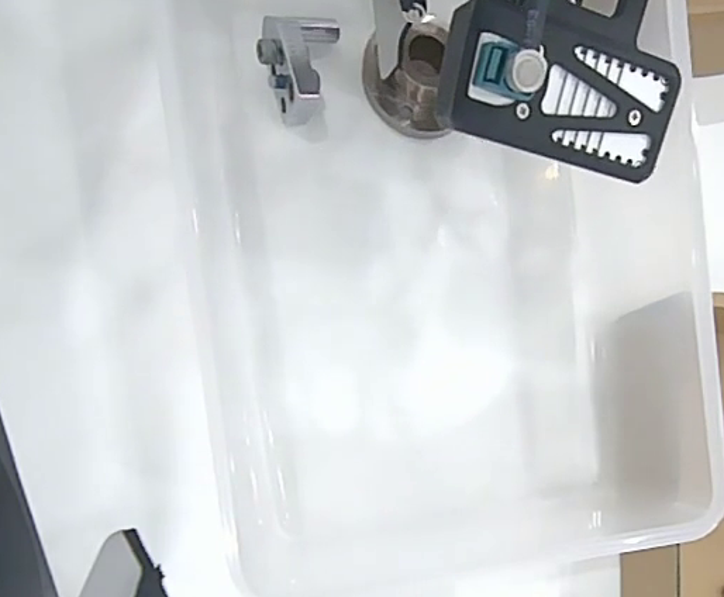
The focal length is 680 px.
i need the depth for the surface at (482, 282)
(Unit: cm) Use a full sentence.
The surface at (482, 282) has a depth from the camera of 35.2 cm.
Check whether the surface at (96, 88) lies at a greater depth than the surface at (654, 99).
yes
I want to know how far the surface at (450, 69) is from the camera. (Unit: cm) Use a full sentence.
From where the picture was taken, the surface at (450, 69) is about 20.2 cm away.
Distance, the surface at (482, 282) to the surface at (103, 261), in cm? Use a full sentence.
The actual distance between the surface at (482, 282) and the surface at (103, 261) is close to 17.4 cm.
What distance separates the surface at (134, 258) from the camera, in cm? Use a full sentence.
Relative to the camera, the surface at (134, 258) sits at a depth of 34.2 cm.
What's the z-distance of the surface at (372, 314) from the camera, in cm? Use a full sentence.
Relative to the camera, the surface at (372, 314) sits at a depth of 34.5 cm.
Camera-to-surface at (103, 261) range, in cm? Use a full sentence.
The image puts the surface at (103, 261) at a depth of 34.1 cm.
